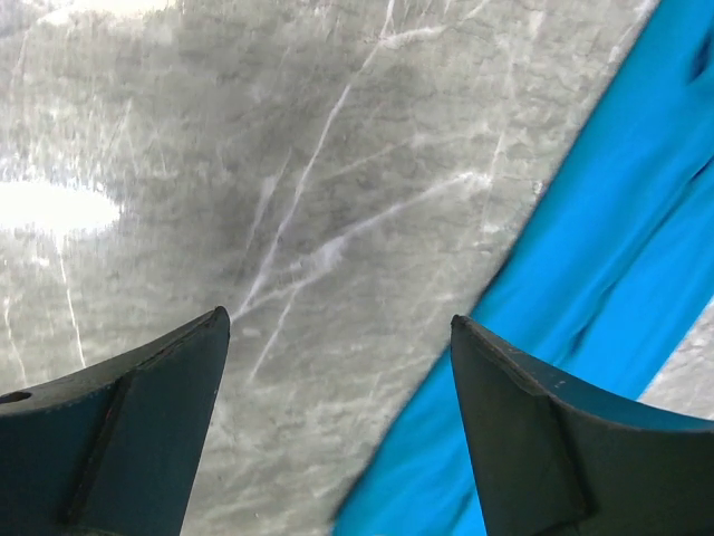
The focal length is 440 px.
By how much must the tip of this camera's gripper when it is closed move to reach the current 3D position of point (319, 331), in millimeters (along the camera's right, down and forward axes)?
(-13, 14, 80)

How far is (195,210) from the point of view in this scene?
18.1 centimetres

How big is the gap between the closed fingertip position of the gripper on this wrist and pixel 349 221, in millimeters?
72

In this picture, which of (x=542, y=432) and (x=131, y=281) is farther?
(x=131, y=281)

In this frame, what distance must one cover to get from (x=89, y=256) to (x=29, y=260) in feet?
0.068

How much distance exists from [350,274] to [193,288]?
0.075 m

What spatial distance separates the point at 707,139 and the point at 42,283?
356mm

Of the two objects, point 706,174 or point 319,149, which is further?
point 706,174

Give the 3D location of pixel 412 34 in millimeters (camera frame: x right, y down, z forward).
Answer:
(24, -99, 181)

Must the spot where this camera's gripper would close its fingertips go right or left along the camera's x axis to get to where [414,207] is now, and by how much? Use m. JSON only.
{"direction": "right", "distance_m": 0.035}

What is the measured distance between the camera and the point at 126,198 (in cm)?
17.0

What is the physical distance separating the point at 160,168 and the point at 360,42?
0.309 feet

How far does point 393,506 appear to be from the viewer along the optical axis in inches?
12.10

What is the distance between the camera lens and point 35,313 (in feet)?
0.578

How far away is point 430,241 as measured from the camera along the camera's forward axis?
9.01 inches

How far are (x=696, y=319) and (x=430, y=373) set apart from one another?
24.4cm

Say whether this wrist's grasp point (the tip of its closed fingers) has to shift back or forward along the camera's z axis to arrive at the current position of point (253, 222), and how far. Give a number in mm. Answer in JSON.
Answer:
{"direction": "forward", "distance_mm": 42}

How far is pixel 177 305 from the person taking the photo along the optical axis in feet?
0.642

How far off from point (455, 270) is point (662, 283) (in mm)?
180

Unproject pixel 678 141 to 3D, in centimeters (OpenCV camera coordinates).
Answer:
(18.8, -7.5, 25.0)

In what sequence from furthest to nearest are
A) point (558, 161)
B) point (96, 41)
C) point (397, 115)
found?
1. point (558, 161)
2. point (397, 115)
3. point (96, 41)

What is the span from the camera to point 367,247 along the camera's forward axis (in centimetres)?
21.7

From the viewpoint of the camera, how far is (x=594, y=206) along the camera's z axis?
251mm

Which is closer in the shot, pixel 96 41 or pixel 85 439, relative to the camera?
pixel 85 439

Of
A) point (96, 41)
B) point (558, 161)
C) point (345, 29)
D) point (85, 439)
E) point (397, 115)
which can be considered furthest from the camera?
point (558, 161)

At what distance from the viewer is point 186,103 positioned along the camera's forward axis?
0.163 metres

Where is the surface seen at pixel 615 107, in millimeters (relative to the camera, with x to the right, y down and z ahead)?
(137, -86, 227)
